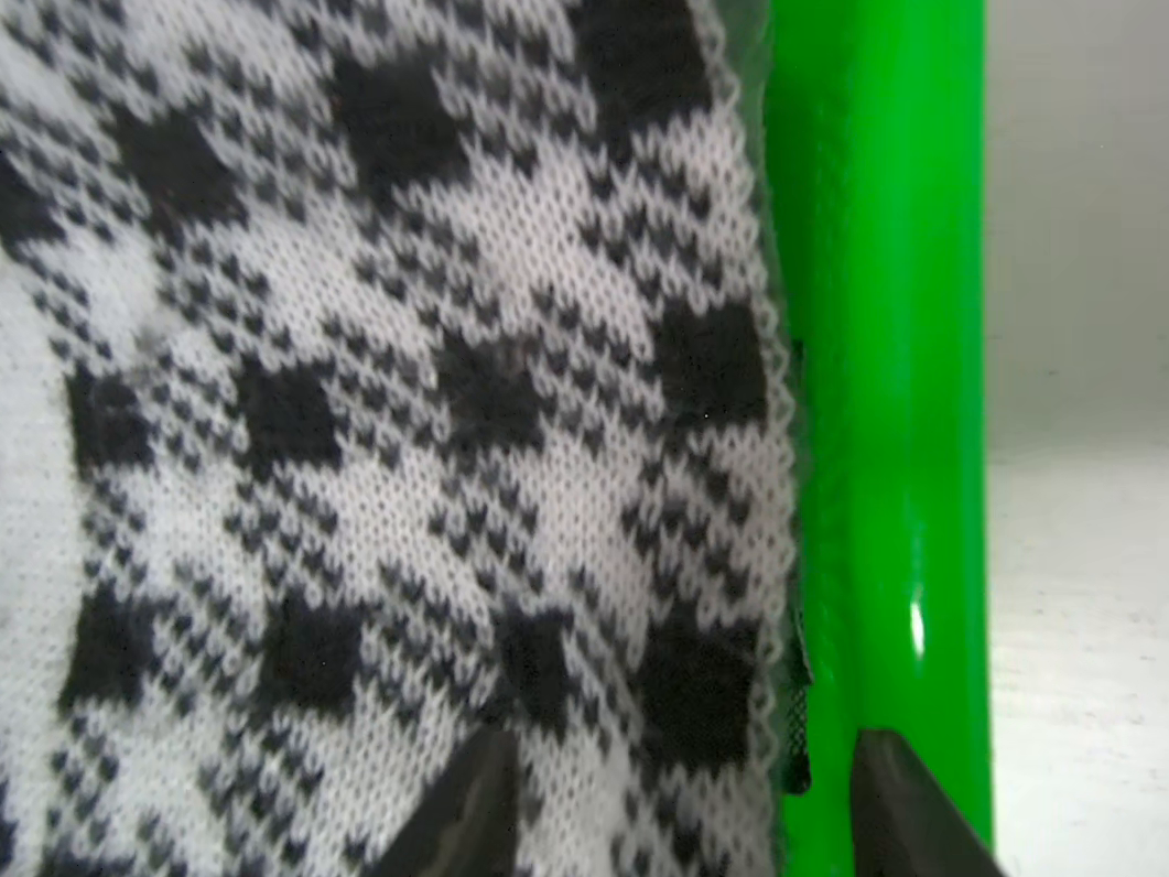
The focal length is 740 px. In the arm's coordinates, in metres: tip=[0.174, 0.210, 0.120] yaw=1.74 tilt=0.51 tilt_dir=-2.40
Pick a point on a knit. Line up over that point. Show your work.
Knit: at (196, 364)
Going straight down, the gripper lands at: (787, 532)
Offset right in the image ≈ -0.098 m
Offset up in the image ≈ 0.045 m
Image right, in the arm's axes = (cos(yaw), sin(yaw)) = (cos(1.74), sin(1.74)) = (-0.168, 0.986)
Image up, in the arm's axes = (-sin(yaw), cos(yaw)) = (-0.986, -0.168)
Move = offset right × image right + offset up × image up = -0.098 × (-0.168, 0.986) + 0.045 × (-0.986, -0.168) = (-0.028, -0.104) m
New position = tip + move = (0.174, 0.210) + (-0.028, -0.104) = (0.146, 0.106) m
Length of the move = √((-0.028)² + (-0.104)²) = 0.108 m
Already lined up (within 0.02 m)? 0.108 ≥ 0.02, so no
